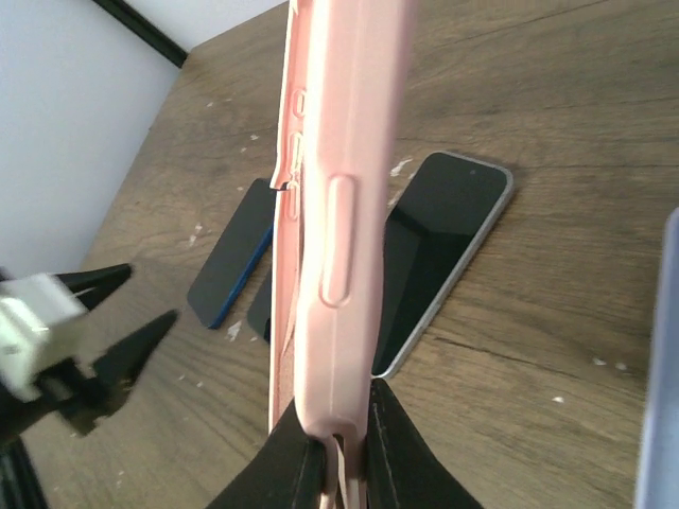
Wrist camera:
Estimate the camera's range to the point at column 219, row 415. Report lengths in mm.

334 millimeters

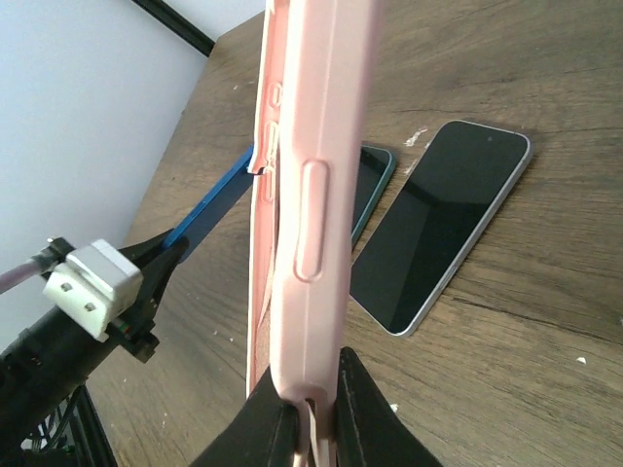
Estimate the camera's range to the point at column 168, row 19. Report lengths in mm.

790 millimeters

